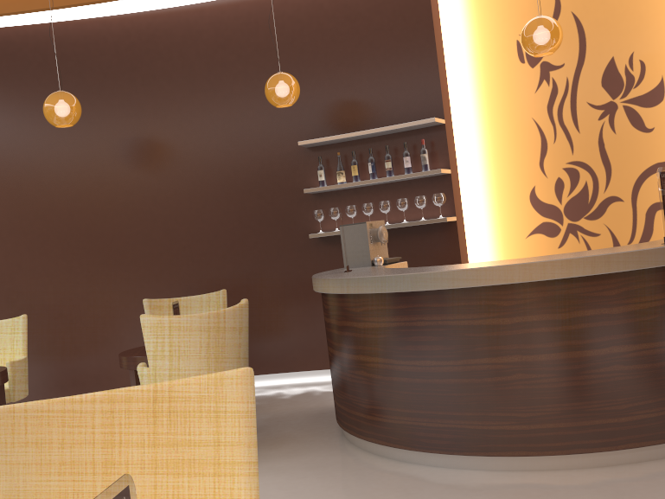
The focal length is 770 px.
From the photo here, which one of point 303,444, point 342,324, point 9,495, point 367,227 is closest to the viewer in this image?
point 9,495

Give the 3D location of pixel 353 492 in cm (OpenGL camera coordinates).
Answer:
(11, -128, -404)

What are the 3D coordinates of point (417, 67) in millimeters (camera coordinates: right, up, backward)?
(761, 1644, -6935)

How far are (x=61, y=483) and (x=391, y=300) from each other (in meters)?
2.61

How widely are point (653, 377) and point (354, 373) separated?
169 centimetres

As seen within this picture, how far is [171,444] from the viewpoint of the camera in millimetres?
2131

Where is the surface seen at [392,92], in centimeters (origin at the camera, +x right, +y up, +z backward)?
(55, 143, -705)

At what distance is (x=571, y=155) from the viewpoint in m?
6.98

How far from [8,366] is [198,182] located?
8.30ft

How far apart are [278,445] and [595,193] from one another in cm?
367

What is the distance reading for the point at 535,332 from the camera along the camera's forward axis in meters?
4.01

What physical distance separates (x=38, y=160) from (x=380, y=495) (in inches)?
204

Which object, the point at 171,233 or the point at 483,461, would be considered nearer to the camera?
the point at 483,461

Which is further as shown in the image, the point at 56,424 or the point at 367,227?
the point at 367,227

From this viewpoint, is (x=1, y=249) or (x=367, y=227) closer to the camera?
(x=367, y=227)

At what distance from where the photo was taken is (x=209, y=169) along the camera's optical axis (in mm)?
7515

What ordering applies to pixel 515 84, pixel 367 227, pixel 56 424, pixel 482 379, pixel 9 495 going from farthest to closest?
pixel 515 84, pixel 367 227, pixel 482 379, pixel 56 424, pixel 9 495

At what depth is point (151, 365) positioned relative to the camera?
184 inches

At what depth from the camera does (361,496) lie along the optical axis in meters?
3.96

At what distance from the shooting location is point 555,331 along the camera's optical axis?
13.1 feet

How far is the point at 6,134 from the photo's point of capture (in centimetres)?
745

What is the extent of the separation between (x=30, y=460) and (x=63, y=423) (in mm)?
128

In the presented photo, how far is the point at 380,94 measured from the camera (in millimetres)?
7098
